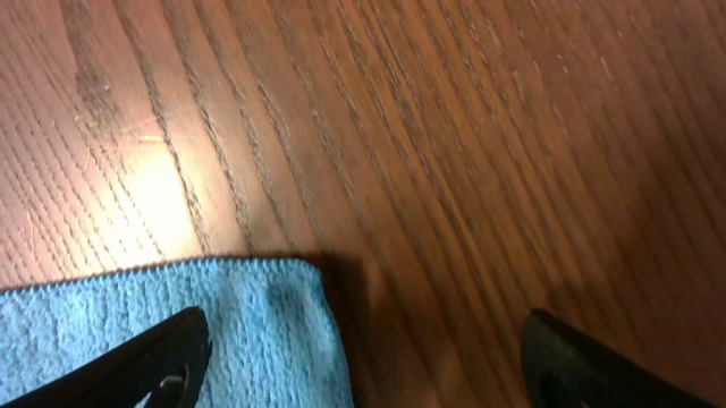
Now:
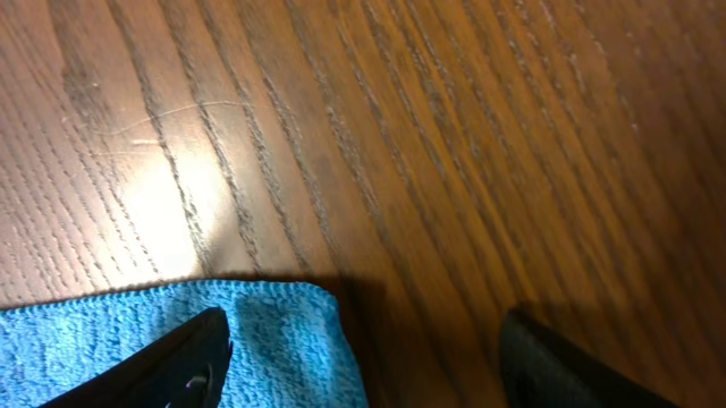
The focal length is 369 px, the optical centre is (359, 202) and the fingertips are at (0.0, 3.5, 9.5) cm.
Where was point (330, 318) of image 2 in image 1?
[315, 288]
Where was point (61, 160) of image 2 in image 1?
[74, 154]
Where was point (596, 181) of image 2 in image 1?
[534, 176]
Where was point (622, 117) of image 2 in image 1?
[554, 123]
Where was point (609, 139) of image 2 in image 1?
[544, 141]
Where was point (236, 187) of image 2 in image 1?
[233, 179]
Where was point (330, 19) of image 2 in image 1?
[316, 37]
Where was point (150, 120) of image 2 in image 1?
[156, 120]
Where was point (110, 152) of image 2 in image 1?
[119, 147]
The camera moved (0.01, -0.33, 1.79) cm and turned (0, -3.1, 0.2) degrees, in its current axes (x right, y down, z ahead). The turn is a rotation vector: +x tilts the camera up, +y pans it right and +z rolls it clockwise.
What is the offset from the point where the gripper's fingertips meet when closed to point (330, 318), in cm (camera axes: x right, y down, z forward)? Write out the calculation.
Match in image 1: (315, 288)
Lens distortion: small
Without the rotation = (315, 288) rotated by (0, 3.1, -0.2) degrees = (335, 288)
Disparity in y = 288 - 318 = -30 px
Pixels from centre = 288 - 202 = 86 px
Depth = (focal length × move down - pixels from centre × move ahead) / disparity = (369 × (-0.33) - 86 × 1.79) / (-30) = (-121.77 - 153.94) / (-30) = -275.71 / (-30) = 9.2 cm
Right of the camera = (x - centre x) × depth / focal length = (330 - 359) × 9.2 / 369 = -0.7 cm
Down from the camera = (y - centre y) × depth / focal length = (318 - 202) × 9.2 / 369 = 2.9 cm
Offset = (right, down, depth) - fingertips = (-0.7, 2.9, 9.2) - (0.0, 3.5, 9.5) = (-0.7, -0.6, -0.3) cm
Between the fingers? yes
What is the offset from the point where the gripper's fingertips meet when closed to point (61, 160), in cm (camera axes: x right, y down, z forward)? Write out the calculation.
Match in image 1: (74, 154)
Lens distortion: small
Without the rotation = (74, 154) rotated by (0, 3.1, -0.2) degrees = (104, 157)
Disparity in x = 104 - 61 = 43 px
Pixels from centre = 104 - 359 = -255 px
Depth = (focal length × move right - pixels from centre × move ahead) / disparity = (369 × 0.01 - (-255) × 1.79) / 43 = (3.69 - (-456.45)) / 43 = 460.14 / 43 = 10.7 cm
Right of the camera = (x - centre x) × depth / focal length = (61 - 359) × 10.7 / 369 = -8.6 cm
Down from the camera = (y - centre y) × depth / focal length = (160 - 202) × 10.7 / 369 = -1.2 cm
Offset = (right, down, depth) - fingertips = (-8.6, -1.2, 10.7) - (0.0, 3.5, 9.5) = (-8.6, -4.7, 1.2) cm
Between the fingers? no
